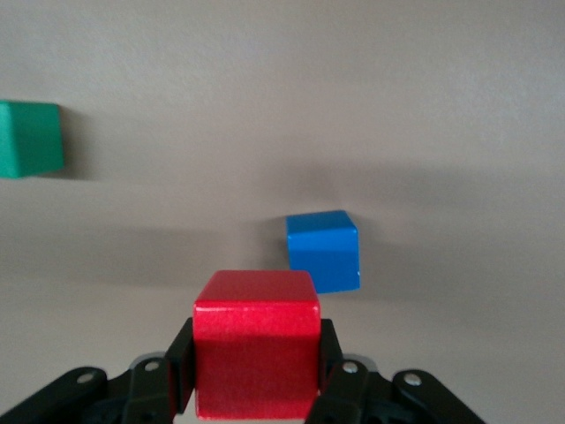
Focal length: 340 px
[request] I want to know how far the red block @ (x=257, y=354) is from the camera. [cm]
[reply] 13.4 cm
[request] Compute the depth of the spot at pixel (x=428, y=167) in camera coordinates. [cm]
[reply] 27.4 cm
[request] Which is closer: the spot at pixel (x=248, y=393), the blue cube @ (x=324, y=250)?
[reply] the spot at pixel (x=248, y=393)
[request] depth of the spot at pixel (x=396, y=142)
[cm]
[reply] 26.9 cm
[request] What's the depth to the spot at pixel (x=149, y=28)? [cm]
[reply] 24.3 cm
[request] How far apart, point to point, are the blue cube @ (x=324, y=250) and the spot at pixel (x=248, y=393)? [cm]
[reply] 12.4 cm
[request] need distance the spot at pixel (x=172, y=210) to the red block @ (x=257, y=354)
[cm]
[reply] 17.6 cm
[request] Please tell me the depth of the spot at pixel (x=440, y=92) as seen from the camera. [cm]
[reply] 25.9 cm
